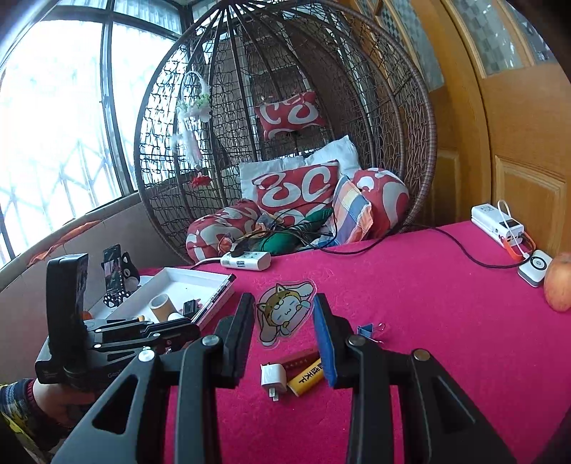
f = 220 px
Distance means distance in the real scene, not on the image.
The segment joining point (170, 119) and point (389, 290) has a length of 96.9 cm.
As for point (227, 179) and point (374, 140), the farther away is point (227, 179).
The direct distance between point (230, 163) and point (267, 408) works out to 105.7 cm.
A straight line from point (374, 140) to point (264, 86) would be 59.3 cm long.
